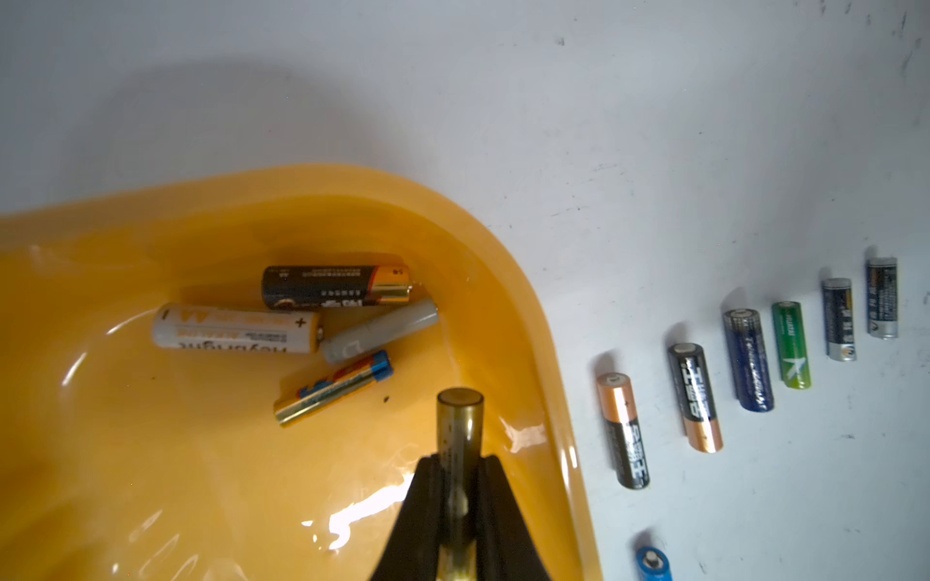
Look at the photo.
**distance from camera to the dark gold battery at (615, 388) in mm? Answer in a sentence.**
The dark gold battery at (615, 388) has a depth from the camera of 144 millimetres.

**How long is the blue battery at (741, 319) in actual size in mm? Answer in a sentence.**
The estimate for the length of the blue battery at (741, 319) is 49 millimetres.

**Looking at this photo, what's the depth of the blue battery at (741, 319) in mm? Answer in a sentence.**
The estimated depth of the blue battery at (741, 319) from the camera is 158 millimetres.

